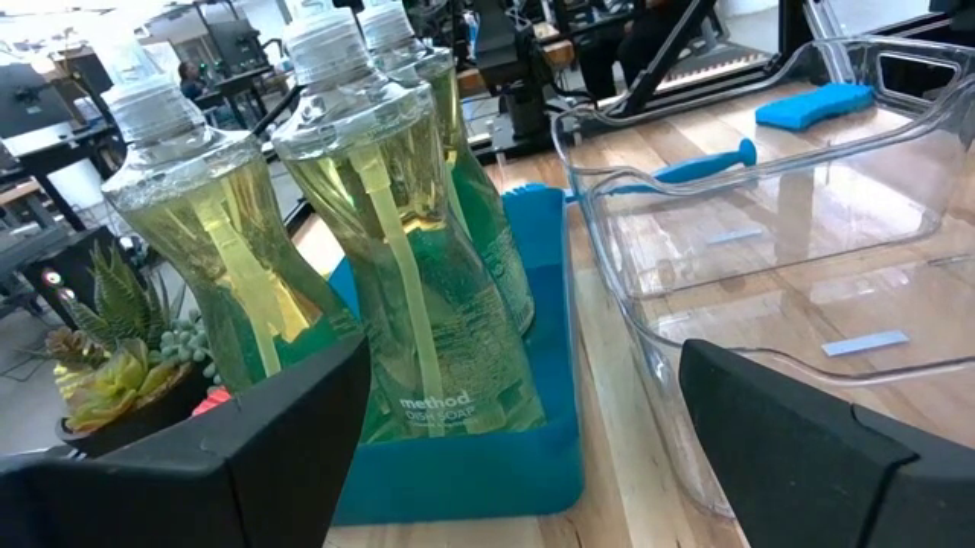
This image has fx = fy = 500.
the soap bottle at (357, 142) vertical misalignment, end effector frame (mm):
up by 42
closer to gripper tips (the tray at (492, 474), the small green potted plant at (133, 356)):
tray
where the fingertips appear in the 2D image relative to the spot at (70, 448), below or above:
above
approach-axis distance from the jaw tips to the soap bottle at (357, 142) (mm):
77
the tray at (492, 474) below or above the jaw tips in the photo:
below
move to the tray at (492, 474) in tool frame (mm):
left by 10, down by 110 and forward by 90
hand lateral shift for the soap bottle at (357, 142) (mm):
left by 56
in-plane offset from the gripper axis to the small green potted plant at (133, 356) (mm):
left by 257 and down by 110
